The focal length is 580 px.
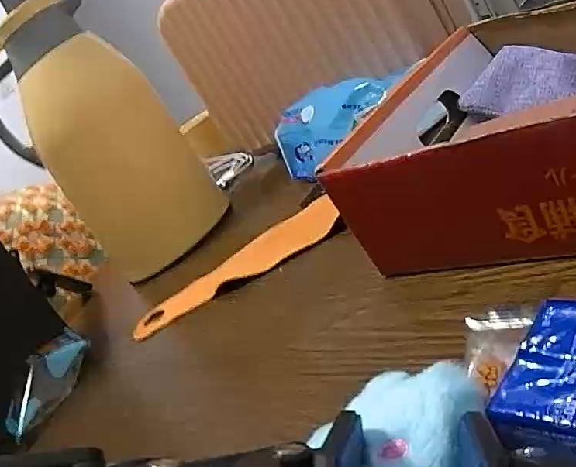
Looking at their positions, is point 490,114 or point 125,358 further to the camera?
point 125,358

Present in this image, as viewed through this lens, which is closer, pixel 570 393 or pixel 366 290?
pixel 570 393

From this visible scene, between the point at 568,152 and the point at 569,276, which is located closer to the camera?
the point at 568,152

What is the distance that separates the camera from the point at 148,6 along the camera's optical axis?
11.105 feet

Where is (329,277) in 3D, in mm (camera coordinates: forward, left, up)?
(349, -25, -27)

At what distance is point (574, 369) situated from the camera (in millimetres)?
150

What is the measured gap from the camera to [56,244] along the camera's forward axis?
0.877m

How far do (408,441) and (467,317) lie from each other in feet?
0.363

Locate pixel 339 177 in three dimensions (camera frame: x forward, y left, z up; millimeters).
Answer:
(277, -25, 27)

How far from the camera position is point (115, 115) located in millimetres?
533

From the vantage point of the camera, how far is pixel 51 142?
53.6 cm

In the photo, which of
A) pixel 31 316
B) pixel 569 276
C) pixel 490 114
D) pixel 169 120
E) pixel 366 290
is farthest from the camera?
pixel 169 120

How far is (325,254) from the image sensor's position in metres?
0.382

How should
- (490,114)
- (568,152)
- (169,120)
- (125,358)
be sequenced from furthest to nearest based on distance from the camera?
(169,120) > (125,358) > (490,114) > (568,152)

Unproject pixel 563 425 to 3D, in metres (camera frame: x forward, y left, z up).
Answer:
(0.138, -0.074, -0.052)

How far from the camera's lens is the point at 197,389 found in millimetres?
332

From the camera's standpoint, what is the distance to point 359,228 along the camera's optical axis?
295mm

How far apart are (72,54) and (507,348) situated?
49.1 centimetres

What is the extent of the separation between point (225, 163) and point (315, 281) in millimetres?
438

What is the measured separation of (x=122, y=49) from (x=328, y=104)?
11.970ft

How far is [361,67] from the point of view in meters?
0.544

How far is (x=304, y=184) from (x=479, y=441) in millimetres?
440

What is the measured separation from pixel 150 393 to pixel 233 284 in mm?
108
